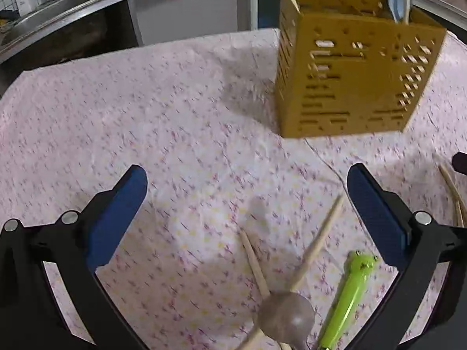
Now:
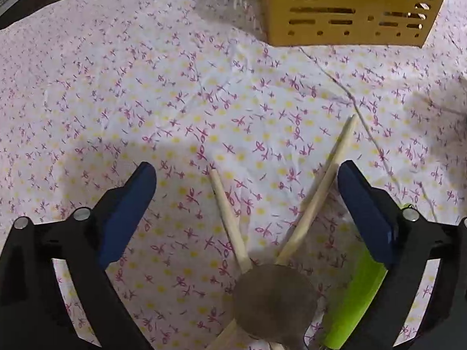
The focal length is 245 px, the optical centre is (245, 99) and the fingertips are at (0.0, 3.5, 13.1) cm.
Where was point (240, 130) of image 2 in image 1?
[261, 204]
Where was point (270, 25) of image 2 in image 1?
[283, 122]
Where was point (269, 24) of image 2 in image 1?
[283, 121]
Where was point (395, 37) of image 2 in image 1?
[380, 127]
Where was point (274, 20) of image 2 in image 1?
[288, 120]
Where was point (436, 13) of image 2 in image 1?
[415, 106]
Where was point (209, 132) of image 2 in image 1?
[239, 205]
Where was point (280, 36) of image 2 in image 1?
[291, 131]
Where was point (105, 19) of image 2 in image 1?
[143, 97]
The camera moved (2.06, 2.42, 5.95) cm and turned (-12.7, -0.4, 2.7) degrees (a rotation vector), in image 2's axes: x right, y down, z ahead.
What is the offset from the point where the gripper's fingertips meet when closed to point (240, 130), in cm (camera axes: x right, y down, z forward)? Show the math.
Same point in image 1: (261, 204)
Lens distortion: too large to triangulate
Depth: about 14.0 cm
Right of the camera = (x - centre x) * depth / focal length = (240 - 245) * 14.0 / 245 = -0.3 cm
Down from the camera = (y - centre y) * depth / focal length = (130 - 99) * 14.0 / 245 = 1.8 cm
Offset = (right, down, depth) - fingertips = (-0.3, 1.8, 14.0) - (0.0, 3.5, 13.1) = (-0.3, -1.7, 0.9) cm
Between the fingers? maybe
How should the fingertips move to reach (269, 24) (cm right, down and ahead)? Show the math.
Same point in image 1: (283, 121)
Lens distortion: too large to triangulate
Depth: about 16.8 cm
Right of the camera: about 1.7 cm
Down from the camera: about -5.4 cm
Offset = (right, down, depth) - fingertips = (1.7, -5.4, 16.8) - (0.0, 3.5, 13.1) = (1.7, -8.9, 3.7) cm
Between the fingers? no
